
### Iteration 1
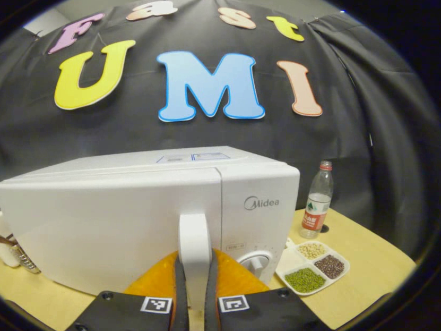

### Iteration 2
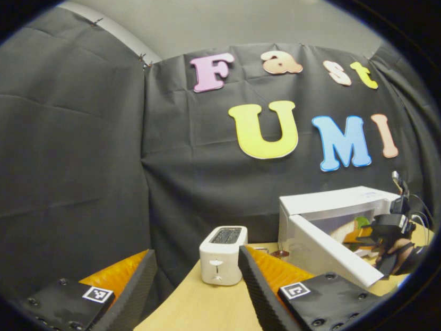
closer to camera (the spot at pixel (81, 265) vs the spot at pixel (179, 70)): the spot at pixel (81, 265)
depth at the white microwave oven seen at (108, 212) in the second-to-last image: 11 centimeters
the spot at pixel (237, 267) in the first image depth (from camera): 10 centimeters
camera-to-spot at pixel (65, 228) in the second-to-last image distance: 10 centimeters
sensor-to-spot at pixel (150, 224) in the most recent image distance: 83 centimeters
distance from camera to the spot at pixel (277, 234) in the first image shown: 16 centimeters
